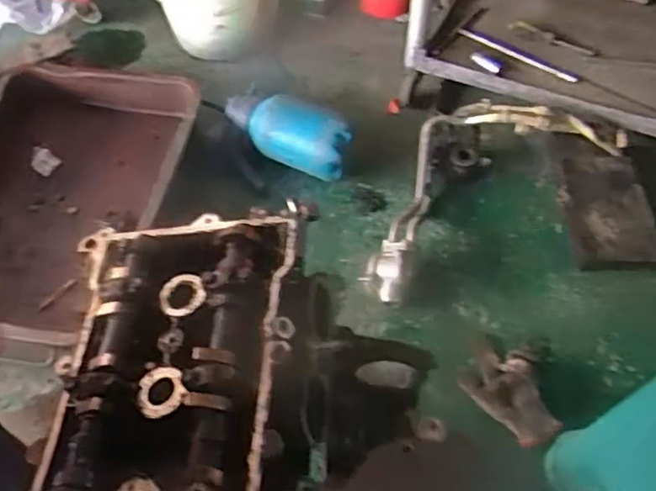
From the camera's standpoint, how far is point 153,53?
1502 millimetres

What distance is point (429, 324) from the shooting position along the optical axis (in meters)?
1.099

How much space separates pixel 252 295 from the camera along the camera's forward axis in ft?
1.687

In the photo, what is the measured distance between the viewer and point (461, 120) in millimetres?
1245

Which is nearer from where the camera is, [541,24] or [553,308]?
[553,308]

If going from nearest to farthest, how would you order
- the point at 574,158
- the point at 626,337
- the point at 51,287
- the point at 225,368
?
the point at 225,368, the point at 626,337, the point at 51,287, the point at 574,158

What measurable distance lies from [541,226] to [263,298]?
0.824m

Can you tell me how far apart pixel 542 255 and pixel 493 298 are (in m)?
0.133

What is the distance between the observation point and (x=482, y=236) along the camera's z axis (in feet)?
3.931

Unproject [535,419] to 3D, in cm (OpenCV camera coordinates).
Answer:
(31.8, 26.7, 97.8)

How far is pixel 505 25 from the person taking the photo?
132.3 cm

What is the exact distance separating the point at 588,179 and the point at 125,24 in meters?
1.108

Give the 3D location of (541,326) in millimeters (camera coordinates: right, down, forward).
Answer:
(358, 137, 1071)

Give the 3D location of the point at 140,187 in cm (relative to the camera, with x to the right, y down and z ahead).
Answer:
(-38.6, -12.0, 130.8)

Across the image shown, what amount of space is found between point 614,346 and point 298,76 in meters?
0.862

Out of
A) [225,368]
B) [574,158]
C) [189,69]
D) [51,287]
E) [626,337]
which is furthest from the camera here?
[189,69]

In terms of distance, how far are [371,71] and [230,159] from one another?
15.11 inches

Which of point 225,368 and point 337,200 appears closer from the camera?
point 225,368

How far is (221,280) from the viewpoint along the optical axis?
1.698ft

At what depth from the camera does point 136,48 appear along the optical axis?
1.515 m

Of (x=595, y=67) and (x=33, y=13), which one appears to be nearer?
(x=595, y=67)

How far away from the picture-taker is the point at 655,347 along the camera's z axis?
3.430 feet

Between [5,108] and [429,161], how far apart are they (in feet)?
2.901
